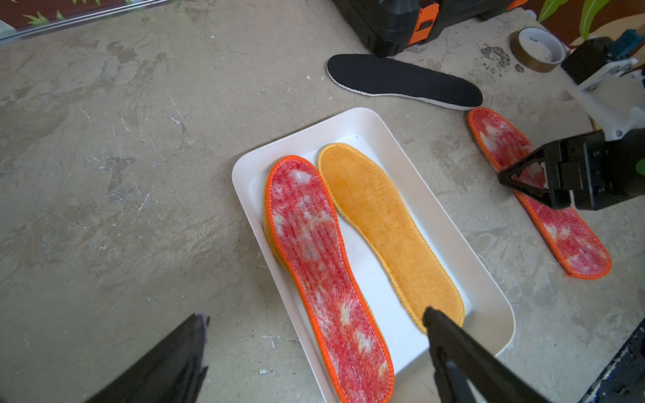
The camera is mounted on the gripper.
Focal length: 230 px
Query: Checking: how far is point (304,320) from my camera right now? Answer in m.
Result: Approximately 0.224m.
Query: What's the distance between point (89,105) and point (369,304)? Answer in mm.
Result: roughly 416mm
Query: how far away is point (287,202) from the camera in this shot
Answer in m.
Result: Roughly 0.245m from the viewpoint.
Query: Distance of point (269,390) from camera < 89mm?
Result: Nope.
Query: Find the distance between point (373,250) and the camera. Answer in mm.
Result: Approximately 252mm.
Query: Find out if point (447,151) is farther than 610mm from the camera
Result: Nope.
